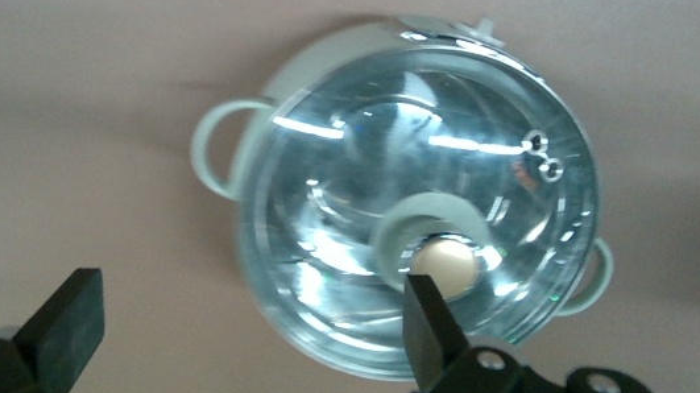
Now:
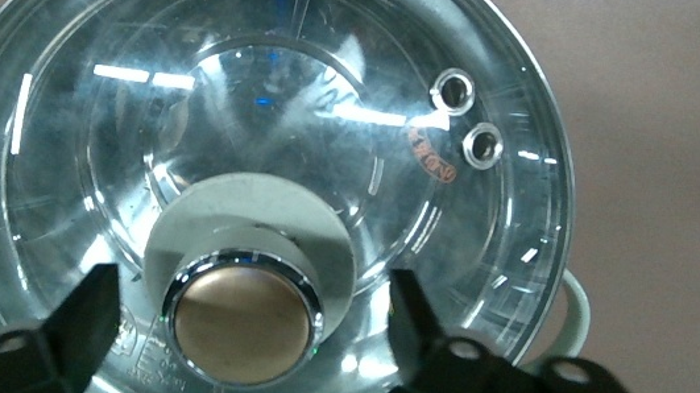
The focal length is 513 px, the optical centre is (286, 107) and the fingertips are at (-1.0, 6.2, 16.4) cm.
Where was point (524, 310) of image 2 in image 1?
[573, 262]
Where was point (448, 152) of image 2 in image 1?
[534, 174]
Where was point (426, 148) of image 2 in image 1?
[522, 173]
